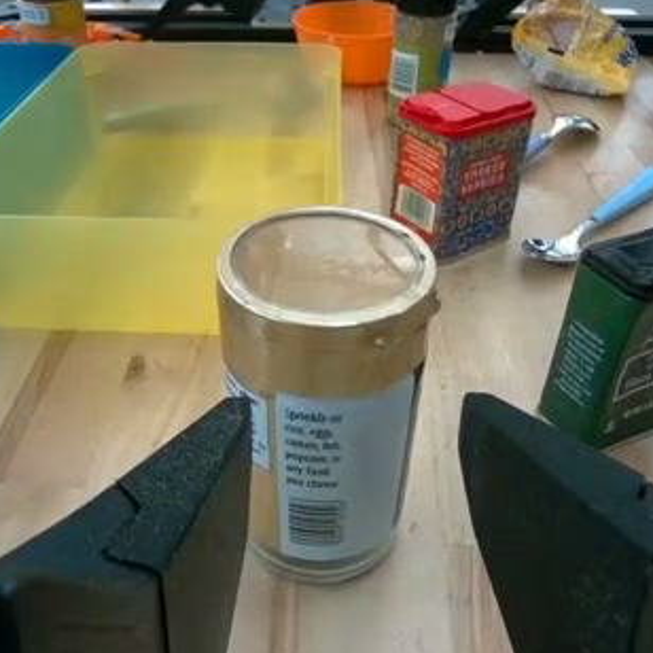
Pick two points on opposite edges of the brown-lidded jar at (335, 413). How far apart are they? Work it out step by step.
Physical size ≈ 12.3 cm
Endpoints: (322, 206), (346, 580)
Size in the image = √((346 − 322)² + (580 − 206)²) = 375 px
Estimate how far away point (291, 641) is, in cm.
21.5
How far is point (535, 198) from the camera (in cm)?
44.4
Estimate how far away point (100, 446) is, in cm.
27.7
